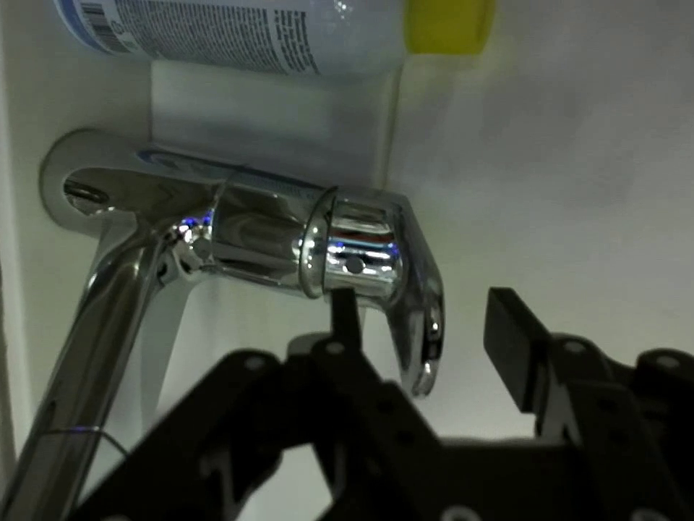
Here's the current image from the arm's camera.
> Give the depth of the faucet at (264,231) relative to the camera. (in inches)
9.0 inches, roughly.
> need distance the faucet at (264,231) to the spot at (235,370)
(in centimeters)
Just about 12.2 centimeters.
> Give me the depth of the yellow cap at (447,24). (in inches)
8.1 inches from the camera.
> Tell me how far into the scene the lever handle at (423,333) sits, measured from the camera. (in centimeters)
21.2 centimeters.
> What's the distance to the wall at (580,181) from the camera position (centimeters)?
Roughly 26.2 centimeters from the viewpoint.
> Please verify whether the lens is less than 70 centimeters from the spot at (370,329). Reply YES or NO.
YES
